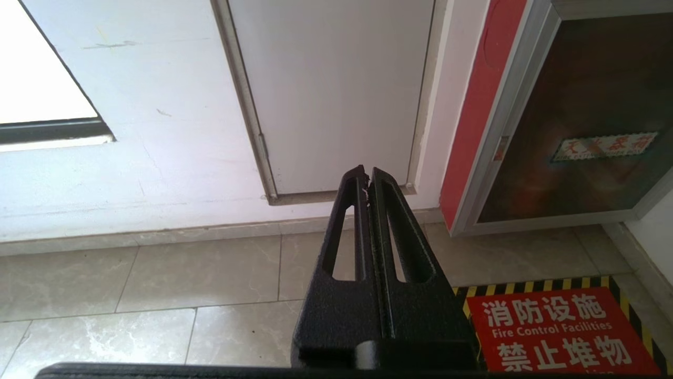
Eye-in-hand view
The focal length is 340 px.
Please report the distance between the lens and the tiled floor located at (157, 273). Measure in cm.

about 137.9cm

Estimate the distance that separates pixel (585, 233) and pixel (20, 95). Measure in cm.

about 204.3cm

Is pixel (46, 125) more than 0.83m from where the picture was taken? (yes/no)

yes

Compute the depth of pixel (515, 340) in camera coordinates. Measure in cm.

about 113.1cm

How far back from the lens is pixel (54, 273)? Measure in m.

about 1.426m

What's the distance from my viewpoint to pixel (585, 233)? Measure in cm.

about 137.1cm

